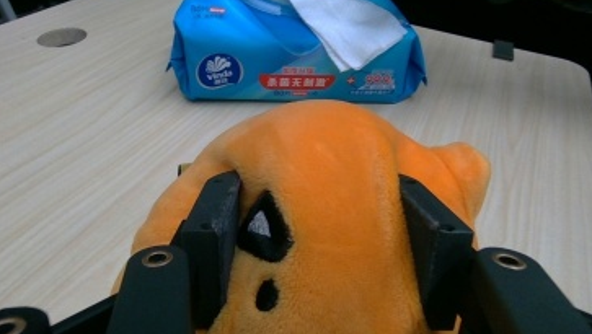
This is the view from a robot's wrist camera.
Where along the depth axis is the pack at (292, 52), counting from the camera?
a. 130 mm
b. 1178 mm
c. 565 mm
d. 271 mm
d. 271 mm
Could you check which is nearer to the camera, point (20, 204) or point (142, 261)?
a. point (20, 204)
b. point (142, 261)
b. point (142, 261)
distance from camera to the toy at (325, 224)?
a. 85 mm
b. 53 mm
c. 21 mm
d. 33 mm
a. 85 mm
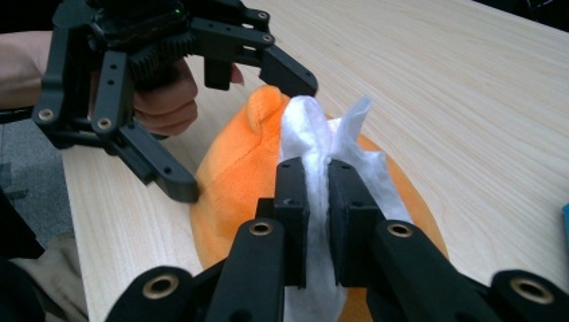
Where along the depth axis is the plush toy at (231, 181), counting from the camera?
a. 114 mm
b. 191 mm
a. 114 mm
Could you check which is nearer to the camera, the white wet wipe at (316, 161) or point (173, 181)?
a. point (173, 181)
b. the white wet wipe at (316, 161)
b. the white wet wipe at (316, 161)
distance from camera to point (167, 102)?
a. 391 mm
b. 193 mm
b. 193 mm
